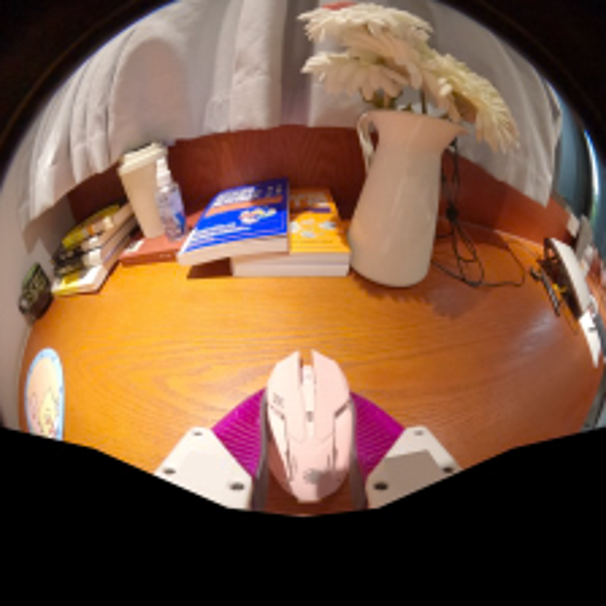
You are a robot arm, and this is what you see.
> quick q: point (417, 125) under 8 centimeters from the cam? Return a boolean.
False
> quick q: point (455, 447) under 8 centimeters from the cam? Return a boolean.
False
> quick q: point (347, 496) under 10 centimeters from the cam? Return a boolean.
False
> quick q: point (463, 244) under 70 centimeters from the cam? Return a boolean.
True
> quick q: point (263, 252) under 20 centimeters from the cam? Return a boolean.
False
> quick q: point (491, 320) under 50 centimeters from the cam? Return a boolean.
True
